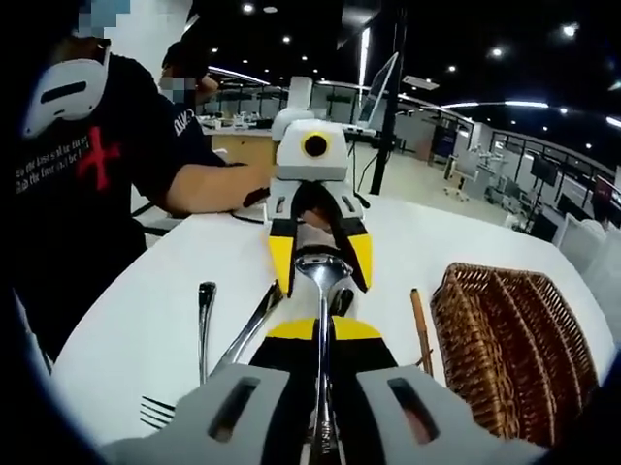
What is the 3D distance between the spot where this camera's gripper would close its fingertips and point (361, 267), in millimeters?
39

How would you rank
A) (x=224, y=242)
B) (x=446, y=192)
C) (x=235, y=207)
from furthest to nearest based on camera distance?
1. (x=446, y=192)
2. (x=235, y=207)
3. (x=224, y=242)

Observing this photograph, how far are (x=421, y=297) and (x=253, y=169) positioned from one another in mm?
309

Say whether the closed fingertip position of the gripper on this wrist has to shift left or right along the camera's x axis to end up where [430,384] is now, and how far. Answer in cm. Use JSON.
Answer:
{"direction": "right", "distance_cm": 2.5}

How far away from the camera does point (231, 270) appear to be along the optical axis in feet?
0.714

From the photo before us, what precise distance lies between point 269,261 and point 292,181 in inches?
3.94

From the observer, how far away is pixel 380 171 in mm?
699

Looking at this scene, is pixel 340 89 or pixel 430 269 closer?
pixel 430 269

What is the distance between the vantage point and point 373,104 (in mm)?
477

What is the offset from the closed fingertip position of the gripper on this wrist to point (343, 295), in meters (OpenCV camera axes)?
(0.012, 0.019, 0.077)

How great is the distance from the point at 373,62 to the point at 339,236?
5320 mm

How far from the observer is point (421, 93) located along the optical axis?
4.298 metres

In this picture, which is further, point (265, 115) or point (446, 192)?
point (265, 115)

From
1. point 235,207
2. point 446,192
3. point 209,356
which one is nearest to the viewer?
point 209,356

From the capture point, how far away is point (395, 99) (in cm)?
56.0

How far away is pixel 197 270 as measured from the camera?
205 mm

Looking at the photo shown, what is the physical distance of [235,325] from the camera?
0.158 m

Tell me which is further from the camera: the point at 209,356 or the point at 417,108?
the point at 417,108

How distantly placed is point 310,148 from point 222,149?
1.129 m

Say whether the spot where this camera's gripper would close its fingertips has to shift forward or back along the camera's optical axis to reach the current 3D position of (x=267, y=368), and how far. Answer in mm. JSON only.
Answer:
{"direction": "back", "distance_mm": 70}

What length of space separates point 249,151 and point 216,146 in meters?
0.409

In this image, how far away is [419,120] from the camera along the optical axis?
465.9 centimetres

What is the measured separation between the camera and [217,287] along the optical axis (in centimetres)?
19.2

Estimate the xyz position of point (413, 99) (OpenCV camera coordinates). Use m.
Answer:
(2.571, -3.497, 4.468)

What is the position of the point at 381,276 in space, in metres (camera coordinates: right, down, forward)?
(0.076, 0.064, 0.243)

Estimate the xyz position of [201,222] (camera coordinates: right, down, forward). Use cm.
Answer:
(-19.5, -0.5, 29.5)

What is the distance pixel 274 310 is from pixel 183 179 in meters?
0.289
